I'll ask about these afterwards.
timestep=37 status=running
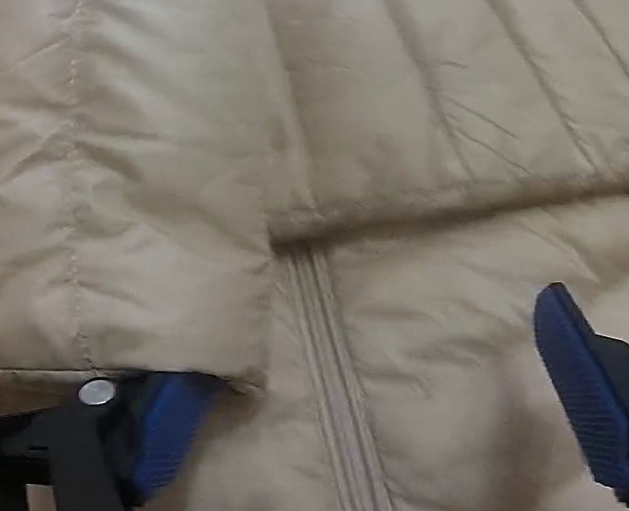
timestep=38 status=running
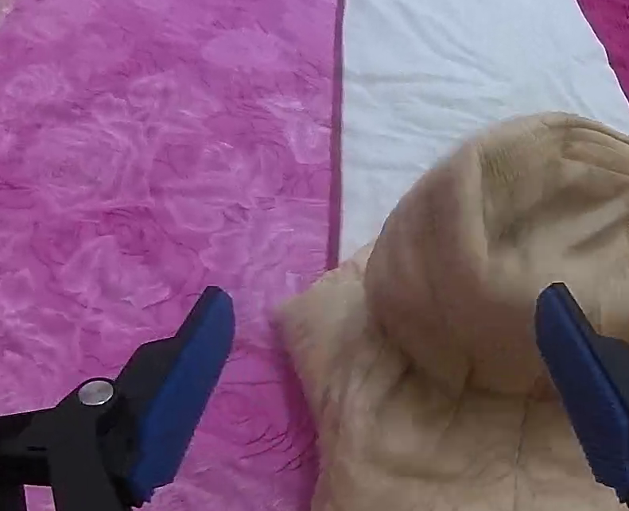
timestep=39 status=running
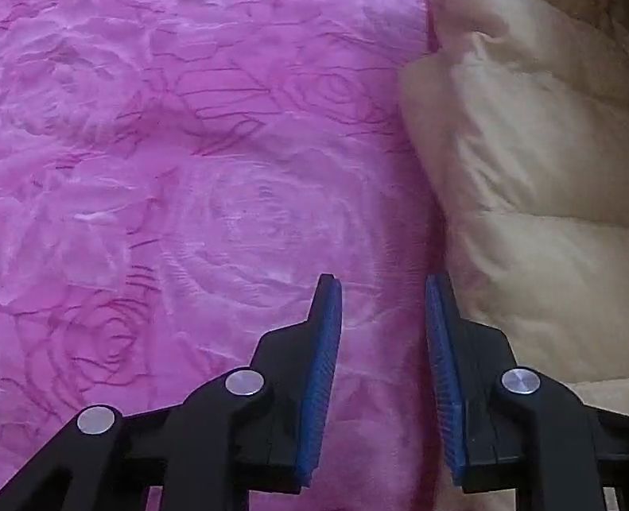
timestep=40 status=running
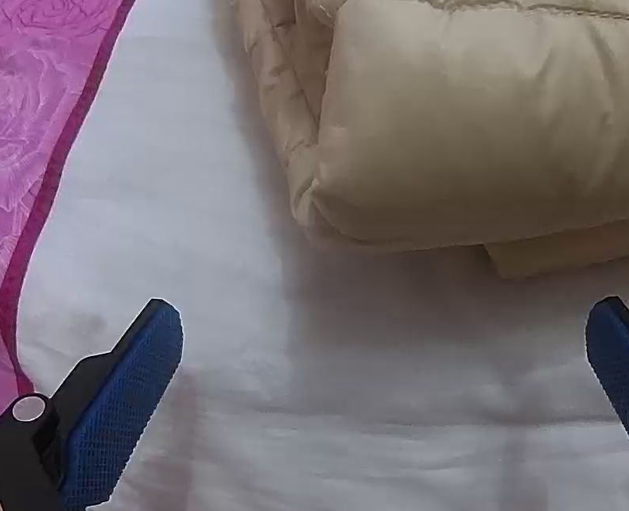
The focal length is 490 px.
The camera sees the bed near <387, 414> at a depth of 105 millimeters.
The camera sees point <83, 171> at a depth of 140 millimeters.
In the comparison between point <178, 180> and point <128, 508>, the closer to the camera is point <128, 508>.
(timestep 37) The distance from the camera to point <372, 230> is 154 millimeters.
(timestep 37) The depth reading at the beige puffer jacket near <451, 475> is 118 millimeters.
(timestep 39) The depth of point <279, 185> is 206 millimeters.
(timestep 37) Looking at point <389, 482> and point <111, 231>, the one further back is point <389, 482>.
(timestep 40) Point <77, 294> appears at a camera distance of 128 millimeters.
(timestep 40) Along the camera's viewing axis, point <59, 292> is 130 millimeters out.
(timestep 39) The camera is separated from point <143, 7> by 246 millimeters.
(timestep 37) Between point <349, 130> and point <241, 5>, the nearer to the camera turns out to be point <241, 5>.
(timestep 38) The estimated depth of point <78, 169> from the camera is 346 millimeters.
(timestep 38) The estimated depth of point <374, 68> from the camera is 401 millimeters.
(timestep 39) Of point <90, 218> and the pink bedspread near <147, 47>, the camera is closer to point <90, 218>.
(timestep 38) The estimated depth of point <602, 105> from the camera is 383 millimeters.
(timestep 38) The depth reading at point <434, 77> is 396 millimeters.
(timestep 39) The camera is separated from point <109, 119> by 217 millimeters.
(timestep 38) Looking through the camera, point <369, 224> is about 327 millimeters away.
